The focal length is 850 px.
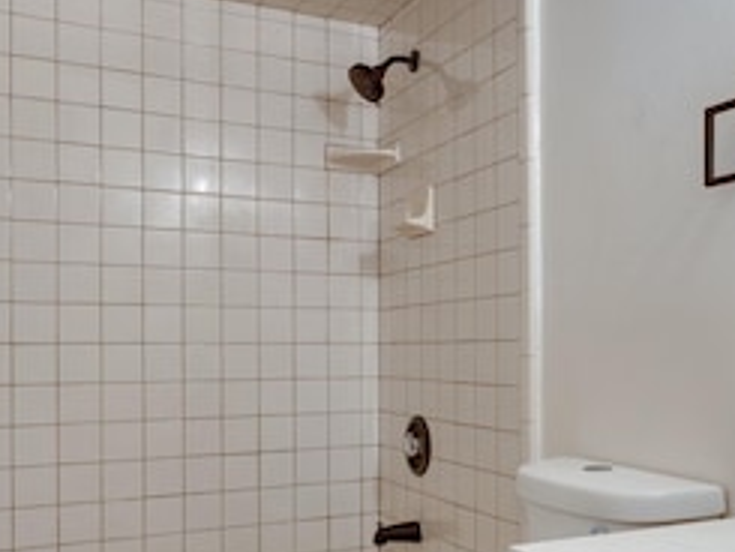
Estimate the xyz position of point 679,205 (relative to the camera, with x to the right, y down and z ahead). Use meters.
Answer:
(0.58, -0.13, 1.50)

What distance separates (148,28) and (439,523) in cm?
165

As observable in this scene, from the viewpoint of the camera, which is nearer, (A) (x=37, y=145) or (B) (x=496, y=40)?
(B) (x=496, y=40)

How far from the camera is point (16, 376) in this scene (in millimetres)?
2448

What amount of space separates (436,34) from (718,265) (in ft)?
4.26

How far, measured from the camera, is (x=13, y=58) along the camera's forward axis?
2.51 m

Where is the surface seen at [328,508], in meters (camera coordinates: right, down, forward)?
(-0.11, 0.75, 2.68)

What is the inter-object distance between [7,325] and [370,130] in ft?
4.00

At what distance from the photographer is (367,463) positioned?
2.74 metres

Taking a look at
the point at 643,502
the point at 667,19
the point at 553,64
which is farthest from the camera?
the point at 553,64

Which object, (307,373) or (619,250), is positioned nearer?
(619,250)

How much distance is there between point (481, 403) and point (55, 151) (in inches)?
54.0

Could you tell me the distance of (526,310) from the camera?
1.93m

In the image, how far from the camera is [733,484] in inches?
52.3

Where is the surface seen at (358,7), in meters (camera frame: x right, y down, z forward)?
(0.00, -0.81, 2.72)

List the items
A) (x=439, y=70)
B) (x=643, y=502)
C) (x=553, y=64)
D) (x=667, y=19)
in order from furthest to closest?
(x=439, y=70), (x=553, y=64), (x=667, y=19), (x=643, y=502)

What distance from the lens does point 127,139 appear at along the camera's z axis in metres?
2.59

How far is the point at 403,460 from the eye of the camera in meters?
2.56

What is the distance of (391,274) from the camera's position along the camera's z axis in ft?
8.95

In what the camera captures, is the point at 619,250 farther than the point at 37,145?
No

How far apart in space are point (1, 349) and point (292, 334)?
79 cm

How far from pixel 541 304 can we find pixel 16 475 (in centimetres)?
150

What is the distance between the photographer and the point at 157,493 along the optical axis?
252cm
